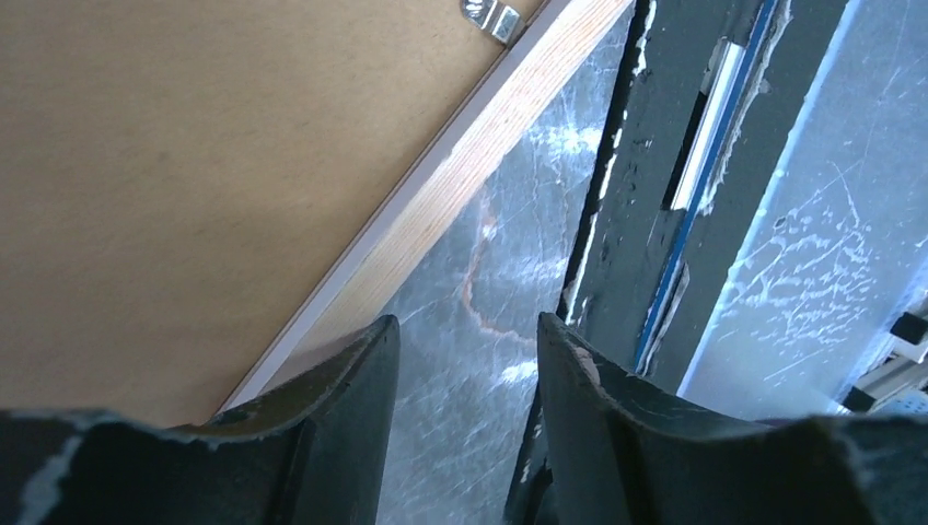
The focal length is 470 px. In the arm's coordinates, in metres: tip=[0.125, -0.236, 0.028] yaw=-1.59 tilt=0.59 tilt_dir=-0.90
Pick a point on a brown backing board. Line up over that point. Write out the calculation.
Brown backing board: at (220, 125)
Going straight down, the gripper lands at: (436, 289)
Offset right in the image ≈ -0.054 m
Offset up in the image ≈ 0.064 m
Image right, in the arm's axes = (cos(yaw), sin(yaw)) = (cos(-1.59), sin(-1.59)) = (-0.019, -1.000)
Image up, in the arm's axes = (-sin(yaw), cos(yaw)) = (1.000, -0.019)
Move = offset right × image right + offset up × image up = -0.054 × (-0.019, -1.000) + 0.064 × (1.000, -0.019) = (0.065, 0.053) m
New position = tip + move = (0.125, -0.236) + (0.065, 0.053) = (0.190, -0.183) m
Distance to move = √(0.065² + 0.053²) = 0.084 m
Lined up before moving (within 0.02 m)? 0.084 ≥ 0.02, so no
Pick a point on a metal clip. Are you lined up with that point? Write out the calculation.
Metal clip: at (500, 24)
Going straight down, the gripper lands at: (436, 289)
Offset right in the image ≈ 0.021 m
Offset up in the image ≈ 0.082 m
Image right, in the arm's axes = (cos(yaw), sin(yaw)) = (cos(-1.59), sin(-1.59)) = (-0.019, -1.000)
Image up, in the arm's axes = (-sin(yaw), cos(yaw)) = (1.000, -0.019)
Move = offset right × image right + offset up × image up = 0.021 × (-0.019, -1.000) + 0.082 × (1.000, -0.019) = (0.082, -0.023) m
New position = tip + move = (0.125, -0.236) + (0.082, -0.023) = (0.207, -0.259) m
Distance to move = √(0.082² + (-0.023)²) = 0.085 m
Lined up (within 0.02 m)? 0.085 ≥ 0.02, so no
